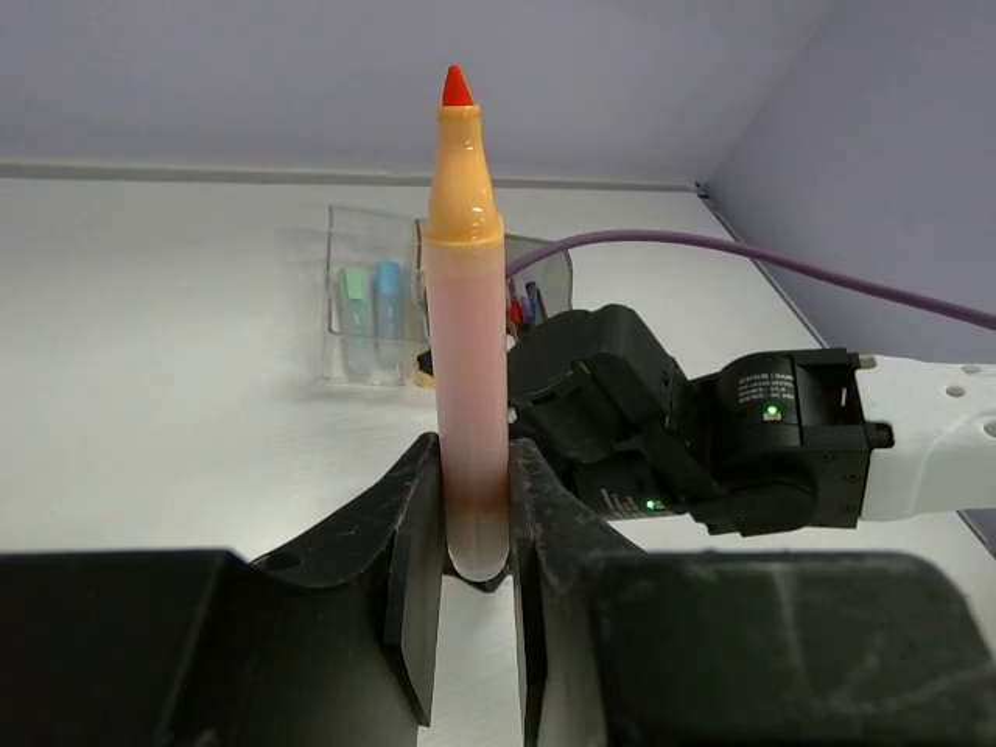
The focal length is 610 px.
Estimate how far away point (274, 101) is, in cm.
60.1
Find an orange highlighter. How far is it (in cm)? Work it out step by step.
Pixel: (464, 229)
Opposite edges: (429, 324), (504, 323)
Span in the image = sqrt((504 - 429)^2 + (324 - 323)^2) = 75 px
Physical span ≈ 1.3 cm
Distance from the camera = focal length * physical span / span in the image = 610 * 1.3 / 75 = 10.6 cm
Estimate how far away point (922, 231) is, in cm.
74.3
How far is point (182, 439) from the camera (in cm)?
43.9
